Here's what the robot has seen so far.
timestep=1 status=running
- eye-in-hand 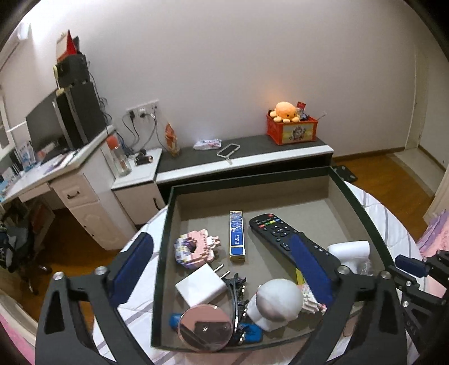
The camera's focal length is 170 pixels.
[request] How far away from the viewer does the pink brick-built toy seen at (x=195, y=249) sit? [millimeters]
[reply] 218 mm
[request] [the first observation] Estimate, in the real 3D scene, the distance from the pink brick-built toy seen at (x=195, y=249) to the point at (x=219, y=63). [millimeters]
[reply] 1090 mm
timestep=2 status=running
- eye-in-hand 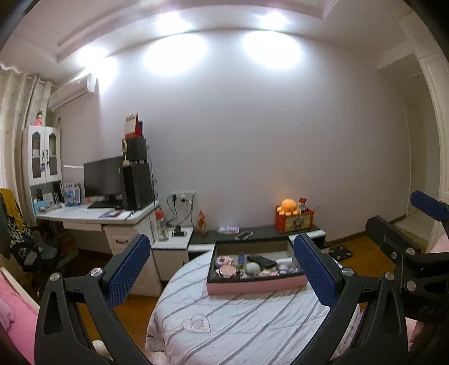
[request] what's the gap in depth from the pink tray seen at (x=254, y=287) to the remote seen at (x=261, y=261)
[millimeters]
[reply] 85 mm
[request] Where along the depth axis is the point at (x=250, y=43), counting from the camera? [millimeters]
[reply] 1349 mm
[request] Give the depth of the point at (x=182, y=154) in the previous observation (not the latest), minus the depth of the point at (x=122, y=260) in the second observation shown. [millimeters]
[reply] 1064 mm
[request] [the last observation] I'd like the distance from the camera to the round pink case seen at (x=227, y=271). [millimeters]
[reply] 421 mm
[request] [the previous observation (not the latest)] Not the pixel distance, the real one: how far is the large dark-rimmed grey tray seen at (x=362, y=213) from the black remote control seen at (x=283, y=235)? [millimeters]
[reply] 126 mm
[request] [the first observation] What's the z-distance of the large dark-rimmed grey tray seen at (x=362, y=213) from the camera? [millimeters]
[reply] 181 mm
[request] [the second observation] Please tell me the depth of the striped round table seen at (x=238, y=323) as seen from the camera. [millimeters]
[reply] 297 mm
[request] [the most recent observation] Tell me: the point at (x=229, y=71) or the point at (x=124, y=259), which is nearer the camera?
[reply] the point at (x=124, y=259)
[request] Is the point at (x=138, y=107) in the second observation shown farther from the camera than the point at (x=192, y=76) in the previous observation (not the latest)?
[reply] yes
